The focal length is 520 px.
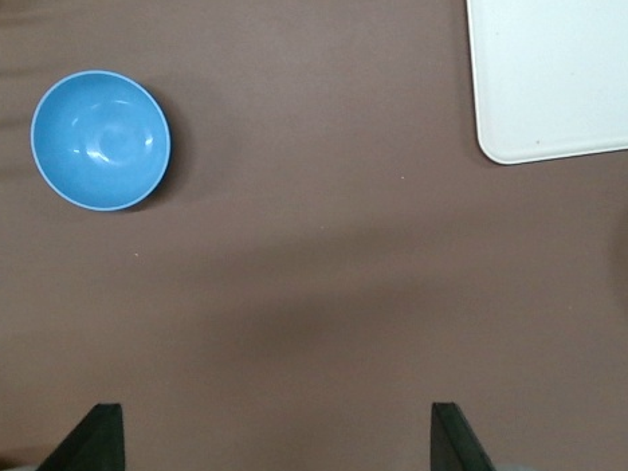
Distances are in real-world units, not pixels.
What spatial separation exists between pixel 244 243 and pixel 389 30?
0.27 meters

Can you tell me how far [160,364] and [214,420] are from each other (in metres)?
0.09

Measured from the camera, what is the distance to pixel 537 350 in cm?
59.6

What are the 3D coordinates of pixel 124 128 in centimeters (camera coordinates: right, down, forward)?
(-19.6, -11.1, 53.2)

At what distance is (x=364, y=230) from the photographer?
567mm

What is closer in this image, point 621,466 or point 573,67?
point 573,67

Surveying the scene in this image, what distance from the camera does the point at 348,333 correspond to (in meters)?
0.59

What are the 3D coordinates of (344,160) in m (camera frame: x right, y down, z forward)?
(0.032, -0.080, 0.553)

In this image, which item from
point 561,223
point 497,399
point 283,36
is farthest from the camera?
point 497,399

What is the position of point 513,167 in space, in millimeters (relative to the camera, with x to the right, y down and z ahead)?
(214, -74, 556)

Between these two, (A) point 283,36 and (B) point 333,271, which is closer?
(A) point 283,36

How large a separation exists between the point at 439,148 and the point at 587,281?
22.6 centimetres

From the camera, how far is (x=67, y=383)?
23.52 inches

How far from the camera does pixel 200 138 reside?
54.6cm

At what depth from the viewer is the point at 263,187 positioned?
0.56m

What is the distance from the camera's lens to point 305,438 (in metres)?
0.61

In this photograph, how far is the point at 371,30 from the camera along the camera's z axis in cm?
52.8

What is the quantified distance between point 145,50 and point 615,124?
19.70 inches

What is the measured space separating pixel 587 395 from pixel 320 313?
12.86 inches

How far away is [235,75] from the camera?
534mm

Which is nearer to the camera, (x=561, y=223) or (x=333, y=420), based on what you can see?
(x=561, y=223)

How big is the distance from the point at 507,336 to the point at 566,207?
15.8 cm

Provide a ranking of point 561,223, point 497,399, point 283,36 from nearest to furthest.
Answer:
point 283,36, point 561,223, point 497,399
